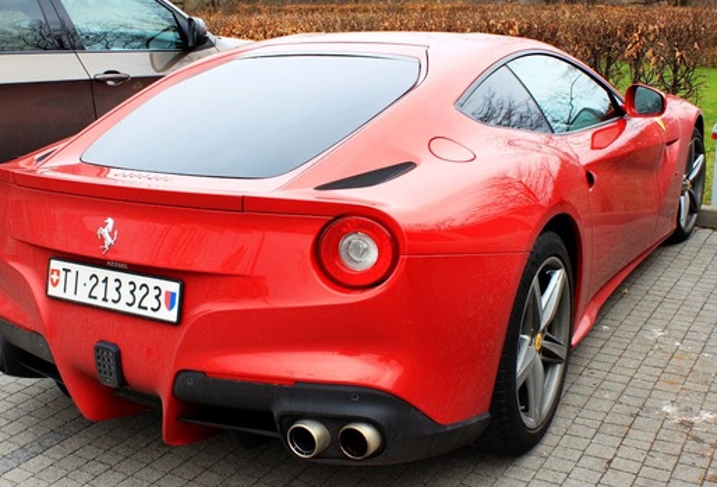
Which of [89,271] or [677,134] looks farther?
[677,134]

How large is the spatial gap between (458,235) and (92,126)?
168 centimetres

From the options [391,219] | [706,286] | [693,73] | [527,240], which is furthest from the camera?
[693,73]

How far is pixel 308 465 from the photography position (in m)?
3.34

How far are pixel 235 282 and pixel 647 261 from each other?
12.4ft

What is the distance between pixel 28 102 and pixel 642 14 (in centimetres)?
795

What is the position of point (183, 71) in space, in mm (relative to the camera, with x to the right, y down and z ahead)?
(-743, -729, 4006)

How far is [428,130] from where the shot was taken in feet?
10.4

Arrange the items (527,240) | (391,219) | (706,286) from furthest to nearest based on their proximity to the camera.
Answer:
1. (706,286)
2. (527,240)
3. (391,219)

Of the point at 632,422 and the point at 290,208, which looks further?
the point at 632,422

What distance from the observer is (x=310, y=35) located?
4.21m

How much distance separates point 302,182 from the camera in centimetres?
281

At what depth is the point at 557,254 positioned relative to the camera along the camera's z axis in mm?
3431

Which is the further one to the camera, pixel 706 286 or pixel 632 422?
pixel 706 286

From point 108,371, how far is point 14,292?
56 cm

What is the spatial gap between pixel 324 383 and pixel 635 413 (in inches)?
63.6

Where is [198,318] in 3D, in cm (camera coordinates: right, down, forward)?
(-46, 22, 274)

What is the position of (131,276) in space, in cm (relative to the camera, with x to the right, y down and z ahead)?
(-69, 10, 287)

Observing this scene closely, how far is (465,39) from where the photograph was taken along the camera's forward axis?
12.7ft

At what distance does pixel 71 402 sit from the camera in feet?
12.6

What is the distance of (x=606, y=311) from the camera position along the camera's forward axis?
4929mm

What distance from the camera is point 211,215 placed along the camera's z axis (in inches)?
108

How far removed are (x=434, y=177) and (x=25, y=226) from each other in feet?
4.51
